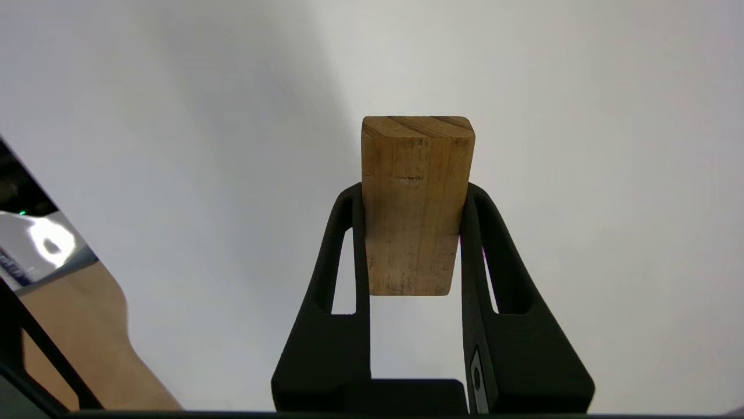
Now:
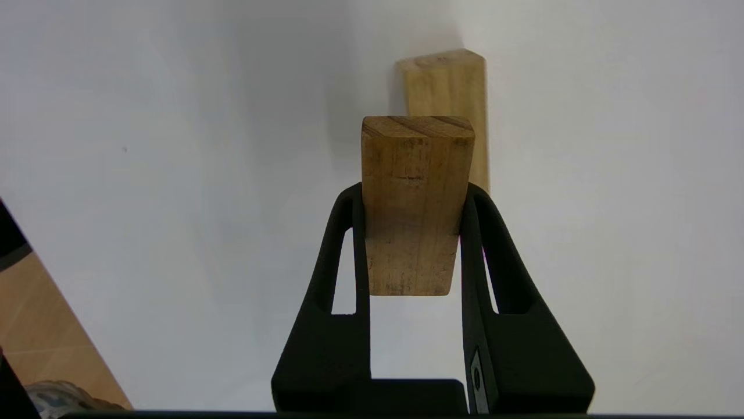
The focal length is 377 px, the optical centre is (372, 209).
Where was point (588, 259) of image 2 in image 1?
[533, 64]
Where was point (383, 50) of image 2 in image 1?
out of view
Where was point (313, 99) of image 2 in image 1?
out of view
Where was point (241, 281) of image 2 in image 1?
[217, 155]
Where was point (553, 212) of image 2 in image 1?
[482, 19]
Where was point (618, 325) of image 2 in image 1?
[588, 131]
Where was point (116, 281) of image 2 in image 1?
[102, 179]
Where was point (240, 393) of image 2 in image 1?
[250, 286]
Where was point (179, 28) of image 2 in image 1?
out of view
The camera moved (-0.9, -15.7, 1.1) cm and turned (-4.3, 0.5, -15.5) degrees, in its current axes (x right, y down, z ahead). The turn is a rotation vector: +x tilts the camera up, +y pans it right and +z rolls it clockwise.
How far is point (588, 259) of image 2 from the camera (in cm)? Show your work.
In image 1: (533, 64)
Lens distortion: small
Without the rotation = (533, 64) rotated by (4.3, -0.5, 15.5) degrees = (571, 81)
Shift in y = 81 − 259 = -178 px
Pixels from centre = 81 − 209 = -128 px
Depth = (focal length × move down − pixels from centre × move ahead) / shift = (377 × (-15.7) − (-128) × 1.1) / (-178) = (-5918.9 − (-140.8)) / (-178) = -5778.1 / (-178) = 32.5 cm
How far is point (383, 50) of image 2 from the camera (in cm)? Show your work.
In image 1: out of view, so can't triangulate
Depth by eye ≈ 23.5 cm
